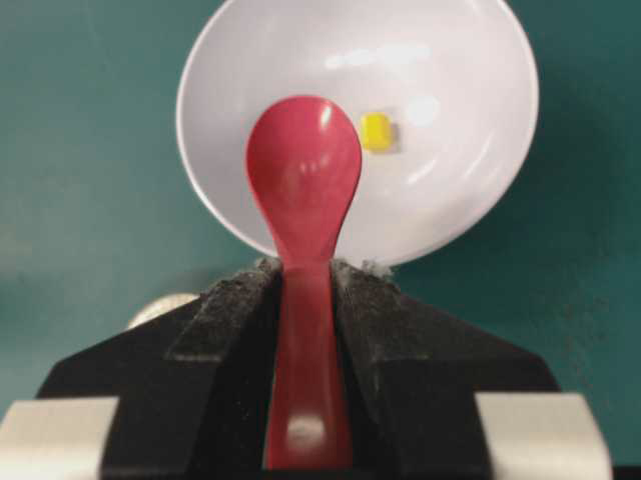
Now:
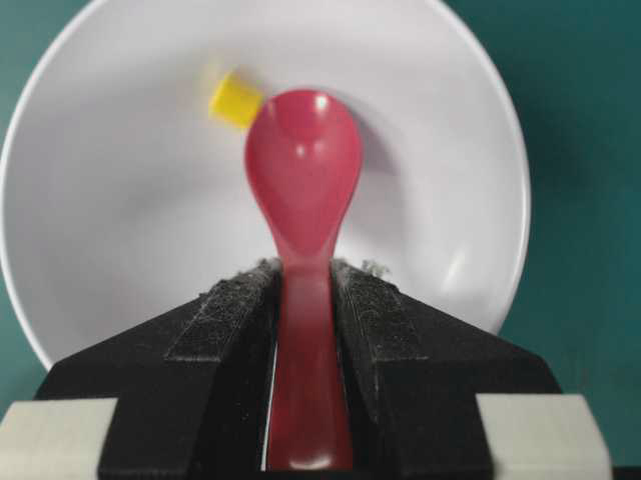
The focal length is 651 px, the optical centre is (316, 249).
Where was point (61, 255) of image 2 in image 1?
[212, 158]
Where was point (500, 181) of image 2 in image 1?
[516, 77]
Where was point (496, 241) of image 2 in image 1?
[517, 113]
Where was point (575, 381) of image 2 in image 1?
[598, 256]
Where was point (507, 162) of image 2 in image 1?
[520, 62]
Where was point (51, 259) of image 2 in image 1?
[206, 158]
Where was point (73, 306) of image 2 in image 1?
[221, 189]
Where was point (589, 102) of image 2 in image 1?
[585, 59]
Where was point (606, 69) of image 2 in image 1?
[595, 36]
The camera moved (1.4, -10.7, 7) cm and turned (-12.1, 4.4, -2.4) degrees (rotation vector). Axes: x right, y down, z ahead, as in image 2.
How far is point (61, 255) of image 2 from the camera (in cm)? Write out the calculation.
Same point in image 1: (212, 158)
Lens distortion: small
With the camera's turn undone = (212, 158) rotated by (12.1, -4.4, 2.4) degrees = (160, 3)
Shift in y = 3 − 255 = -252 px
Pixels from centre = 3 − 249 = -246 px
Depth = (focal length × move down − pixels from centre × move ahead) ÷ shift = (651 × (-10.7) − (-246) × 7) ÷ (-252) = (-6965.7 − (-1722)) ÷ (-252) = -5243.7 ÷ (-252) = 20.8 cm
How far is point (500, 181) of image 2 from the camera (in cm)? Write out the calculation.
Same point in image 1: (516, 77)
Lens distortion: small
With the camera's turn undone = (516, 77) rotated by (12.1, -4.4, 2.4) degrees = (487, -67)
Shift in y = -67 − 181 = -248 px
Pixels from centre = -67 − 249 = -316 px
Depth = (focal length × move down − pixels from centre × move ahead) ÷ shift = (651 × (-10.7) − (-316) × 7) ÷ (-248) = (-6965.7 − (-2212)) ÷ (-248) = -4753.7 ÷ (-248) = 19.2 cm
